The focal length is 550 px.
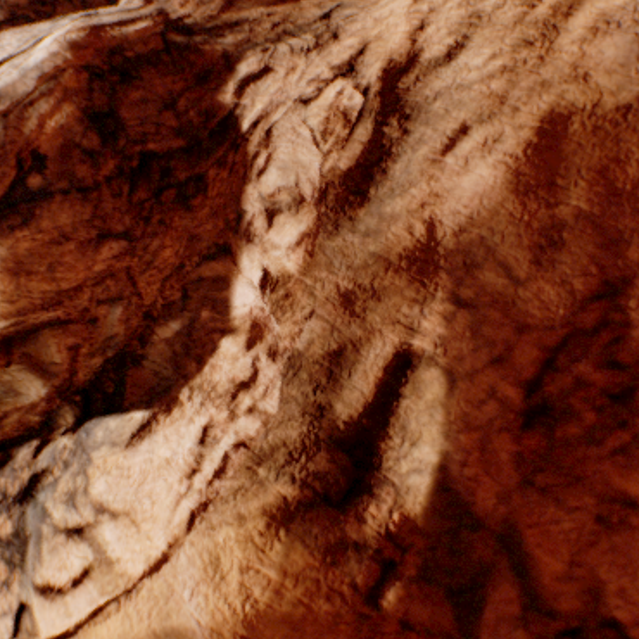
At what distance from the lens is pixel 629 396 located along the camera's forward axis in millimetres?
4994

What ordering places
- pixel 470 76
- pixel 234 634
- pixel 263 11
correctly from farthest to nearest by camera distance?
pixel 263 11 → pixel 470 76 → pixel 234 634

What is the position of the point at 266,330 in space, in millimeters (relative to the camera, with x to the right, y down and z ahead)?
(-601, 140, 6395)

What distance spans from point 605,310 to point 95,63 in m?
6.99

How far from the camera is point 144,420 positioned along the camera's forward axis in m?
6.78

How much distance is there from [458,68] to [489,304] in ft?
8.54

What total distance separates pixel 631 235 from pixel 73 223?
262 inches

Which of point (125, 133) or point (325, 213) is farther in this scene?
point (125, 133)

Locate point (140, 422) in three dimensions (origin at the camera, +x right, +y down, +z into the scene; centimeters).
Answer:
(-218, 127, 677)

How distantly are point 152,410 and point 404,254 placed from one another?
12.0 ft

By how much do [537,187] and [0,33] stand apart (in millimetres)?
8686

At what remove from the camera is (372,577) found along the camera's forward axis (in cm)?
493

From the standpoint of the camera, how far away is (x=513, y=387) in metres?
5.22

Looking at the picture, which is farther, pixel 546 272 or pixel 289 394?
pixel 289 394

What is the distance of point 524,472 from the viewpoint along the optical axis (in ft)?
16.8

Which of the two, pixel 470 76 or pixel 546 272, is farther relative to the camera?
pixel 470 76

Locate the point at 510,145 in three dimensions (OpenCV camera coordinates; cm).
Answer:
(186, -168, 537)

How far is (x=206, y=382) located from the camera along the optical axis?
6459mm

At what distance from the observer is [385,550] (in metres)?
5.00

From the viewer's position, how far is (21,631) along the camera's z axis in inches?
219

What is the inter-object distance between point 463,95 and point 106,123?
15.0 ft

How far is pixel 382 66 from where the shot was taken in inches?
258

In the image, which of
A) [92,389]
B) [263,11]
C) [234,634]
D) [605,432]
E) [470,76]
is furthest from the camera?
[263,11]
